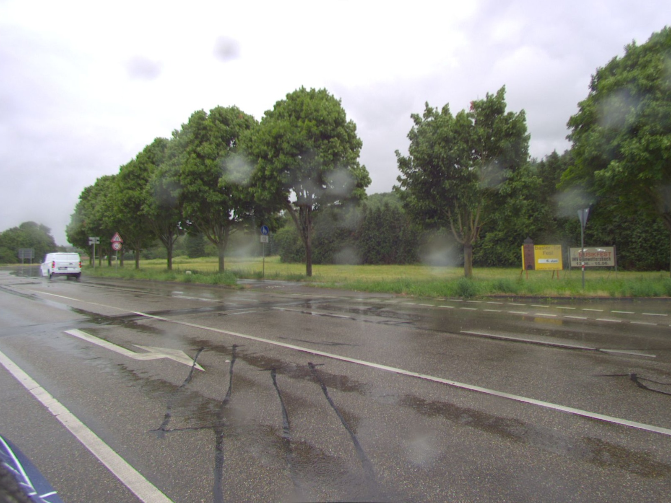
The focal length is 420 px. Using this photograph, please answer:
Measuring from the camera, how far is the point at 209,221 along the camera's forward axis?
32165 mm

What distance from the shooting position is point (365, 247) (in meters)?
60.6

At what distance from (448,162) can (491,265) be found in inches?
1102

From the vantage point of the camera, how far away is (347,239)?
212 feet

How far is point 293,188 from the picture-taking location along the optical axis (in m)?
22.7

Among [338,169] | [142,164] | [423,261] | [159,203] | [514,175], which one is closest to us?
[514,175]

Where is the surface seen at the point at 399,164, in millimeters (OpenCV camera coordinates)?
(3256, -4321, 21251)

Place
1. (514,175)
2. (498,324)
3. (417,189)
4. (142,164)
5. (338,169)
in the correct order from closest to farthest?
(498,324)
(514,175)
(417,189)
(338,169)
(142,164)

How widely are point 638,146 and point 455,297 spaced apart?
10043 millimetres

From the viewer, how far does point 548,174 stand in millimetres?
44124

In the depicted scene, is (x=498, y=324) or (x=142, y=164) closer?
(x=498, y=324)

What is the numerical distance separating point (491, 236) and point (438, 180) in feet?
86.4

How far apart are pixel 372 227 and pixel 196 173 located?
36.2m

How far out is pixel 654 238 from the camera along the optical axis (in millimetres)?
35651

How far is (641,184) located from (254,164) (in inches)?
769

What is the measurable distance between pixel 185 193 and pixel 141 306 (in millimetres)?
16445

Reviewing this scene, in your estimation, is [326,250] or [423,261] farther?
[326,250]

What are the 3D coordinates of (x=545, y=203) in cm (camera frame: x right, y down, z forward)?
(2224, -488, 4368)

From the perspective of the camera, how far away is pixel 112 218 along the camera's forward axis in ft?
139

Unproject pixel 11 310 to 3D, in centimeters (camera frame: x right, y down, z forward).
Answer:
(-927, 166, 1222)

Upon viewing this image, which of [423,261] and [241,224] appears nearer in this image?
[241,224]

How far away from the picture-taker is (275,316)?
34.1ft

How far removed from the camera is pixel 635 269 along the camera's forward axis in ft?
119
